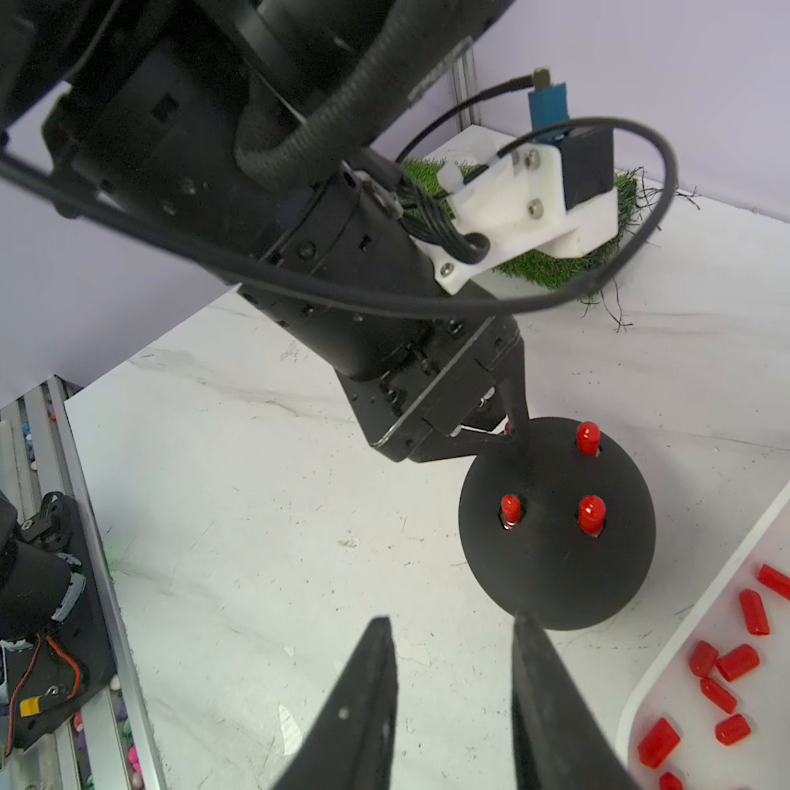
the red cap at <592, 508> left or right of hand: Right
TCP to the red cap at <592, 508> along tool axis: 4.1 inches
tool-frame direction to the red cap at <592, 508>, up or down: Down
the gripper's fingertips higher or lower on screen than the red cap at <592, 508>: Lower
